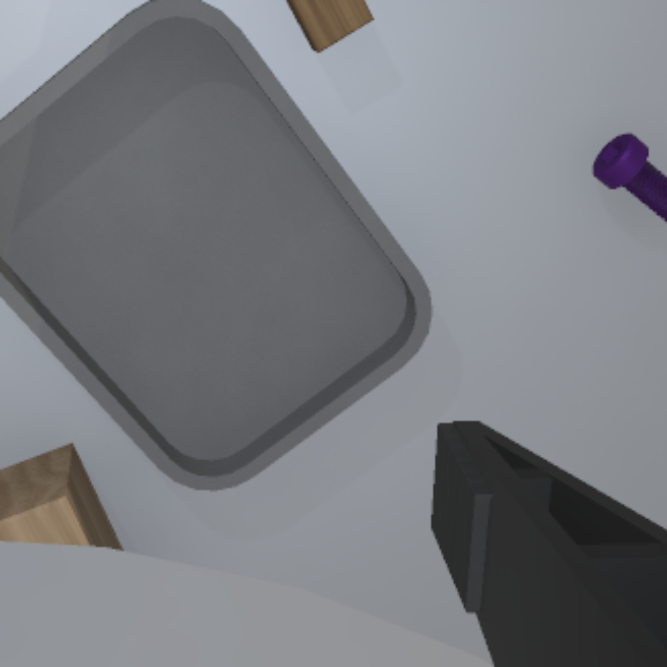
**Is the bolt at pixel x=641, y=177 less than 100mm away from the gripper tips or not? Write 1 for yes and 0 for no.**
0

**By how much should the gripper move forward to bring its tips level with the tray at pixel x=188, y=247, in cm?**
19.3cm

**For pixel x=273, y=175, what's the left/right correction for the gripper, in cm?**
right by 3.1cm

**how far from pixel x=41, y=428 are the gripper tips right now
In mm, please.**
212mm

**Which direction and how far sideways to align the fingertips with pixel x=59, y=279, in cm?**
left by 3.2cm

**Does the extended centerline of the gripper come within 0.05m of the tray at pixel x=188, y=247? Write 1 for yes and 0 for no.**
1

